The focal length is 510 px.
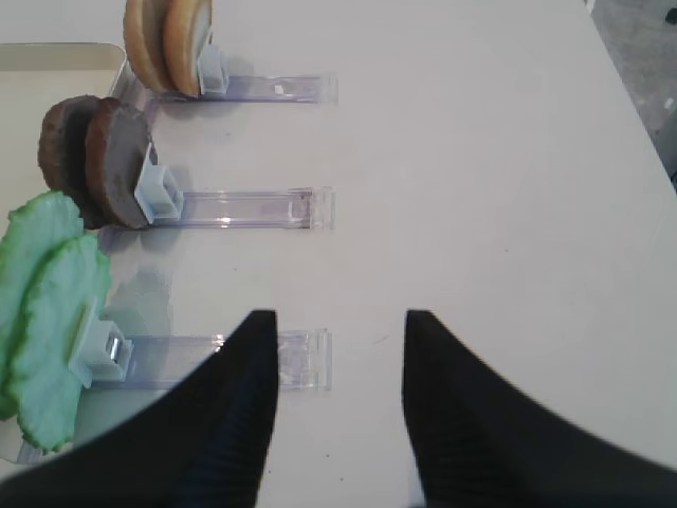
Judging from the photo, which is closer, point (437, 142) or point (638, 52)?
point (437, 142)

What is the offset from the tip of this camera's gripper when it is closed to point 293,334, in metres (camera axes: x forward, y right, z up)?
(0.219, -0.031, -0.039)

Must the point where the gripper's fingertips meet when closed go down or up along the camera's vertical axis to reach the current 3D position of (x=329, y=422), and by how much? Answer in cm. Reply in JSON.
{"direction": "down", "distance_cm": 8.4}

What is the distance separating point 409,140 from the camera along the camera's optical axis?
0.452 metres

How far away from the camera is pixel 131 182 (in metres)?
0.358

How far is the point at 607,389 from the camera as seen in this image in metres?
0.317

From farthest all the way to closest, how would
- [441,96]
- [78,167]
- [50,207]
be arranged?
1. [441,96]
2. [78,167]
3. [50,207]

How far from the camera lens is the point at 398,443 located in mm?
299

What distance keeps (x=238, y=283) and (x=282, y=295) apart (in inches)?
1.34

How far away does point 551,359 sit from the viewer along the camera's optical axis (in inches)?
12.98

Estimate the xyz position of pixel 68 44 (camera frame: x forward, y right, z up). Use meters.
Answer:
(0.501, -0.263, 0.186)

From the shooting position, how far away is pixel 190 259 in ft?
1.244

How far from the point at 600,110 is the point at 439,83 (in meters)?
0.147

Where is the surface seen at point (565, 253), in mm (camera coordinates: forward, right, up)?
(379, 163, -11)

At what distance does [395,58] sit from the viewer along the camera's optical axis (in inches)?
20.67

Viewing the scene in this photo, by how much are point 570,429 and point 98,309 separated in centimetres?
30.7

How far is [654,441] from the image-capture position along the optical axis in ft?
0.979

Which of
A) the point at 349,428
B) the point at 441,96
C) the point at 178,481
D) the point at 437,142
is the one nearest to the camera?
the point at 178,481

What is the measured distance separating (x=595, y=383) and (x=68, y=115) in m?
0.370

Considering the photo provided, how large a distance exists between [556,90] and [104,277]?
0.422 m

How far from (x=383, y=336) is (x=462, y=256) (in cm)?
8.8

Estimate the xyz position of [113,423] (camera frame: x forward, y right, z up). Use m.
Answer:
(0.309, -0.135, -0.110)

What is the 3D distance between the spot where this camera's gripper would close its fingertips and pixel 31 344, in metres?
0.187

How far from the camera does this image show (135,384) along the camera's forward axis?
32.3cm

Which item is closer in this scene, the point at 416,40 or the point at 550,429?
the point at 550,429

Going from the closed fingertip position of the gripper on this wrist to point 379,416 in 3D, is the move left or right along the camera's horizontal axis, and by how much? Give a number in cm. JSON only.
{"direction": "right", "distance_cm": 2.3}

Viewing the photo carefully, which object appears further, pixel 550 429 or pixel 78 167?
pixel 78 167
